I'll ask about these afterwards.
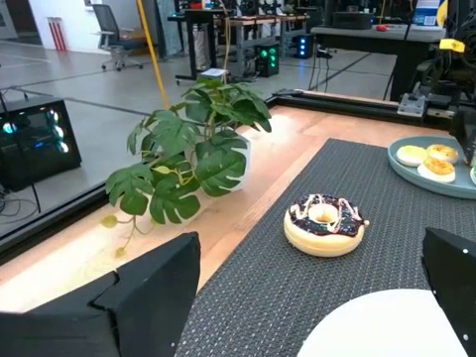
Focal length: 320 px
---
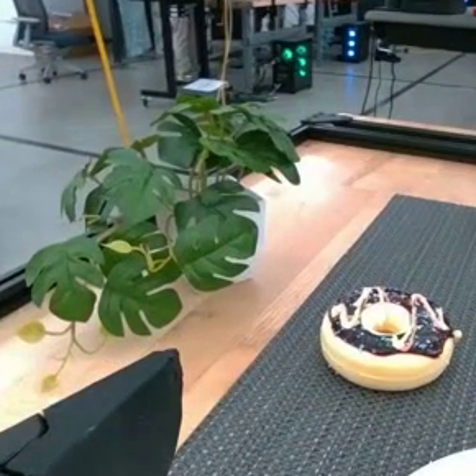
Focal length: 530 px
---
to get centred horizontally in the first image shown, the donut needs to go left.
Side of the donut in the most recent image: right.
